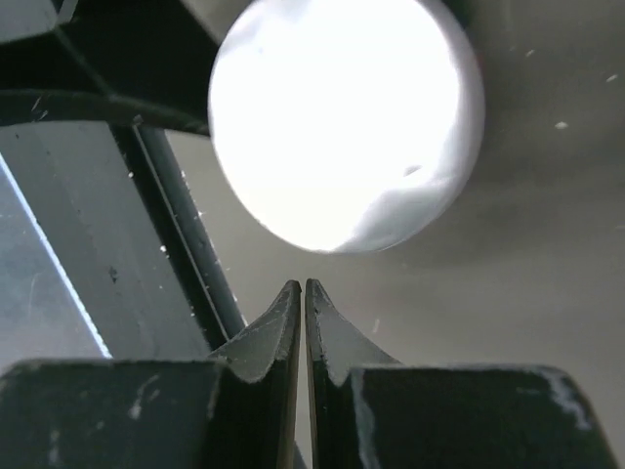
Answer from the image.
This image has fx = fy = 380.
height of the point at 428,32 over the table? 7.3 cm
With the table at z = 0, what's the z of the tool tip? 6.1 cm
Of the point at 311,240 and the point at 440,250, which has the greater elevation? The point at 311,240
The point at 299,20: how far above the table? 7.2 cm
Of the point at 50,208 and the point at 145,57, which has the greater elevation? The point at 145,57
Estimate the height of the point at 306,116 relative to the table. 7.1 cm
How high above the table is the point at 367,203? 7.1 cm
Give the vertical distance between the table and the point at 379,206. 7.1 cm
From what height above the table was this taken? 17.8 cm
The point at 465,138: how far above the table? 7.1 cm
